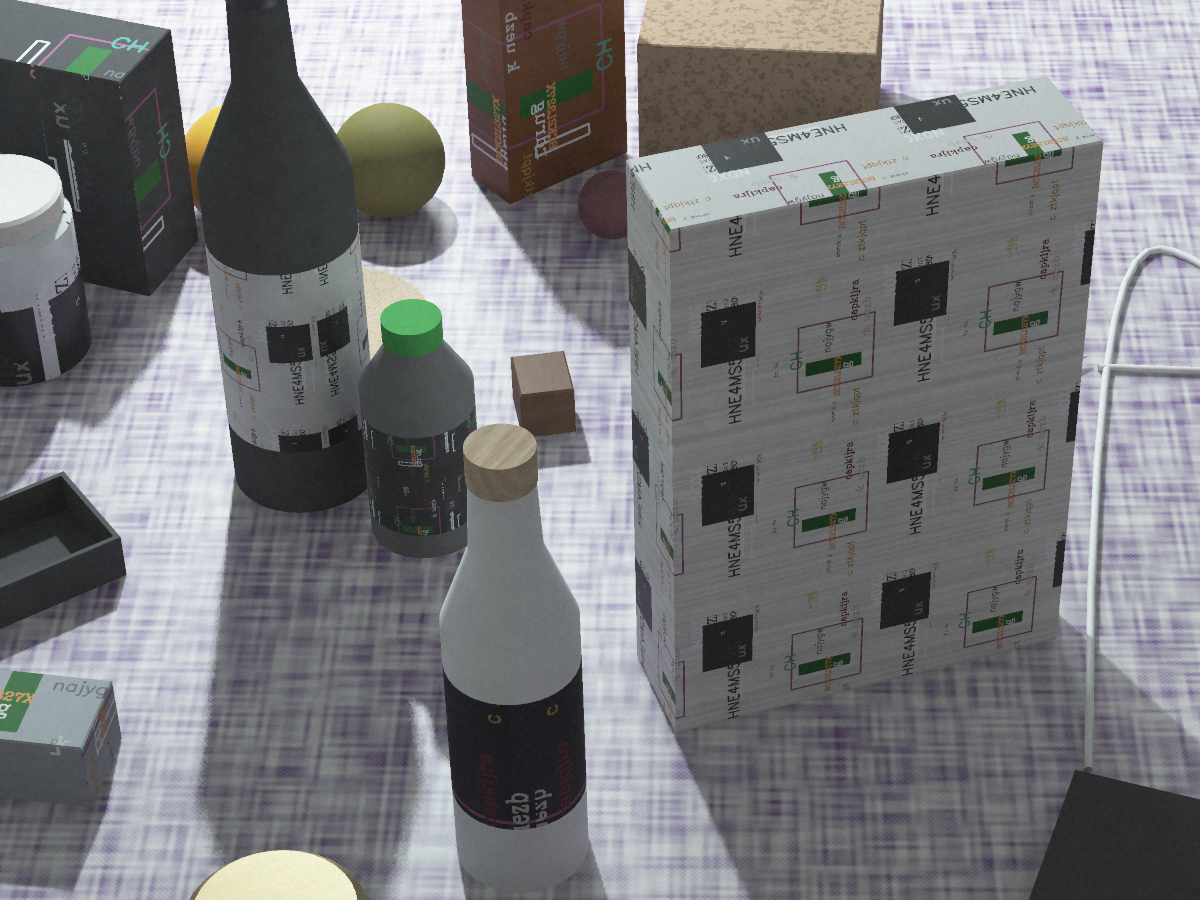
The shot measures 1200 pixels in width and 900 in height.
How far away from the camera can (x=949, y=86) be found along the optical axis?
1863mm

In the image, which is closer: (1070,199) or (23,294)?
(1070,199)

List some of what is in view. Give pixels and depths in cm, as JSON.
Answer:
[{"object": "ball", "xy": [605, 205], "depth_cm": 171.6}, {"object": "box", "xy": [856, 394], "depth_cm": 133.0}]

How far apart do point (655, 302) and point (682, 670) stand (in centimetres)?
19.9

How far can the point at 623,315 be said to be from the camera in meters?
1.69

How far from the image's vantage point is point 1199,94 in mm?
1849

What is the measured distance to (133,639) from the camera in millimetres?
1484

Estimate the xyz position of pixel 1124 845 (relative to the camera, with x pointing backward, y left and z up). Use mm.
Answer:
(-1323, -230, -173)

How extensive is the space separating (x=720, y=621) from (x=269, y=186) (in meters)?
0.30

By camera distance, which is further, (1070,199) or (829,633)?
(829,633)

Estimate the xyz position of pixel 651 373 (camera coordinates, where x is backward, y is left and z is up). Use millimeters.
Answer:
(-1322, -23, 34)

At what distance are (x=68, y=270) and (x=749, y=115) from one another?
16.21 inches

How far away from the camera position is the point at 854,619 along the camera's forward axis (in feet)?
4.64

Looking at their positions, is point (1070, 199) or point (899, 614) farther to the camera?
point (899, 614)

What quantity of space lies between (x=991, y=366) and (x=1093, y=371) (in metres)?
0.30

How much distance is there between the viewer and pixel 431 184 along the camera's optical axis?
1.74 metres

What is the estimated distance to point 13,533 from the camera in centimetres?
154.5

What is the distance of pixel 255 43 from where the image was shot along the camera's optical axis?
1408mm
